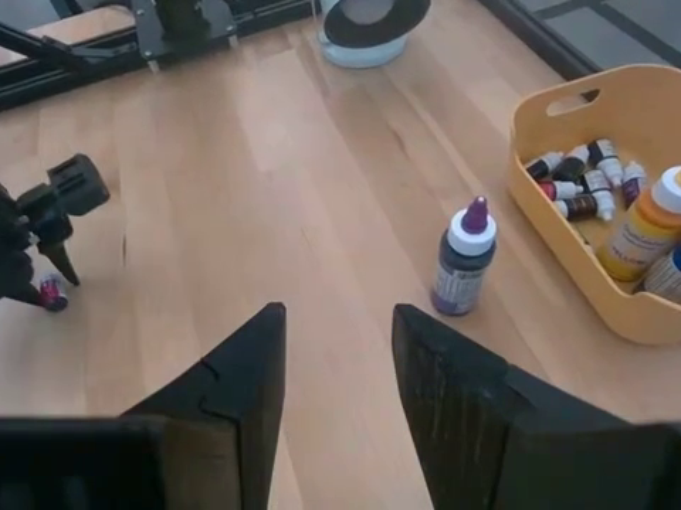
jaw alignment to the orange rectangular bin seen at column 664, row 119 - Right 287 mm / up 26 mm.
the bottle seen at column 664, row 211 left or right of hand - Right.
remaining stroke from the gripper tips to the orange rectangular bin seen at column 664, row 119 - 293 mm.
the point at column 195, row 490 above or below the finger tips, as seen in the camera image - Below.
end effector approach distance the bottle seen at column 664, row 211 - 183 mm.
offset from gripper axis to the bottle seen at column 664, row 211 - Right 219 mm / down 21 mm.
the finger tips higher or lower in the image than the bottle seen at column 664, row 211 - Lower.
